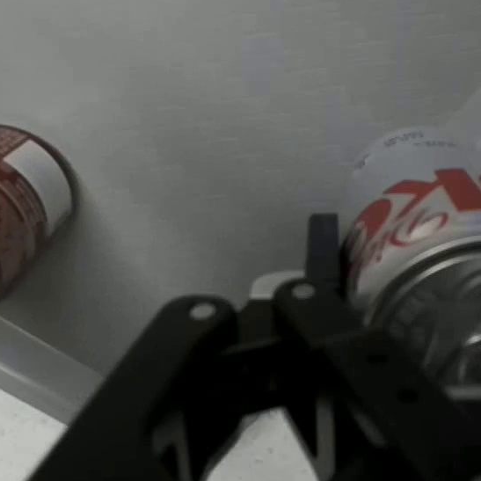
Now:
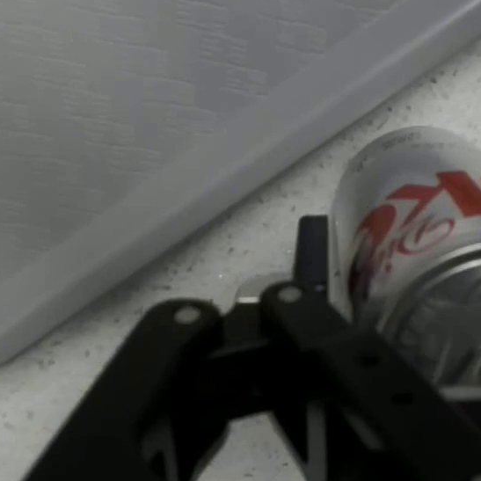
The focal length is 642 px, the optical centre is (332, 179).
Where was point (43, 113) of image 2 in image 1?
[231, 252]
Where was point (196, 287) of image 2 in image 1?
hidden
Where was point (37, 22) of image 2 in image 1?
[211, 193]
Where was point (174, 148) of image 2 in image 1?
hidden
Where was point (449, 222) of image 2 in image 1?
moved
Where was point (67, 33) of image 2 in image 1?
[233, 195]
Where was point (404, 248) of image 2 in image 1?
moved
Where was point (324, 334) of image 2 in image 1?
on the gripper
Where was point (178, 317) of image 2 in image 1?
on the gripper
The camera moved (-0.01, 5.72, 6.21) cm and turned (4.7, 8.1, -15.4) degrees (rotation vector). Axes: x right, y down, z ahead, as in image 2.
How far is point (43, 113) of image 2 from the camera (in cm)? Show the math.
In image 1: (231, 252)
Lens distortion: small
Corrected for the turn = (231, 252) rotated by (-4.7, -8.1, 15.4) degrees = (111, 265)
Disparity in y = 265 - 113 = 152 px
Pixels from centre = 265 - 179 = 86 px
Depth = (focal length * move down - pixels from centre * move ahead) / disparity = (642 * 5.72 - 86 * 6.21) / 152 = (3672.24 - 534.06) / 152 = 3138.18 / 152 = 20.6 cm
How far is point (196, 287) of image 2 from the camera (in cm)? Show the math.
In image 1: hidden, so can't triangulate
Depth: about 22.9 cm
